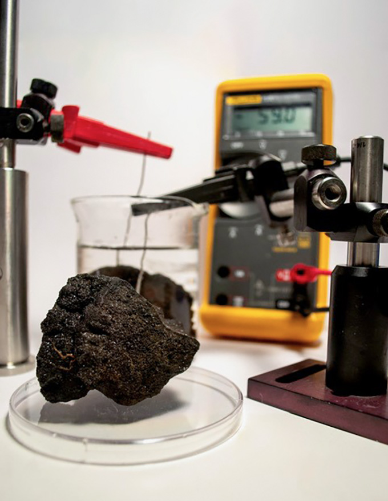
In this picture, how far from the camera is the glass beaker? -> The z-distance from the camera to the glass beaker is 425 millimeters.
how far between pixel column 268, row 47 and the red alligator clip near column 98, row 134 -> Pixel column 268, row 47 and the red alligator clip near column 98, row 134 are 181 millimeters apart.
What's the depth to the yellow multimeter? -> The yellow multimeter sits 490 millimeters from the camera.
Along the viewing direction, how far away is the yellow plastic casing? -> The camera sees the yellow plastic casing at a depth of 467 millimeters.
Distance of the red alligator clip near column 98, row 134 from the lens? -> The red alligator clip near column 98, row 134 is at a depth of 416 millimeters.
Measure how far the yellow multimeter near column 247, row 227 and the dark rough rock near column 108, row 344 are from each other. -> The yellow multimeter near column 247, row 227 and the dark rough rock near column 108, row 344 are 193 millimeters apart.
